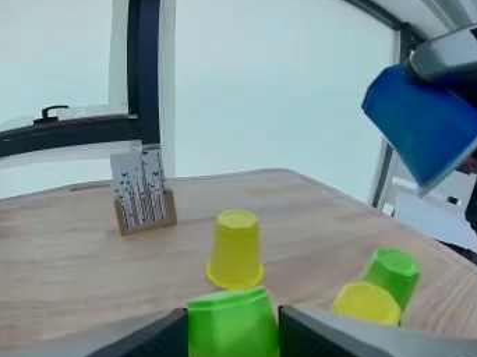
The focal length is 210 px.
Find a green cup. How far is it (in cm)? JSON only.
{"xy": [244, 333], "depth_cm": 9.0}
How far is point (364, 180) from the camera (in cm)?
147.1
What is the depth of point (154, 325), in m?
0.074
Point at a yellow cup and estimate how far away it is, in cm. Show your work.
Location: (236, 267)
Edge pixels: (212, 249), (258, 249)
Apparent size = 258 - 212 = 46 px
Physical size ≈ 5.3 cm
Depth = focal length · physical size / apparent size = 210 · 5.3 / 46 = 24.2 cm
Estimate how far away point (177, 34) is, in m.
0.751
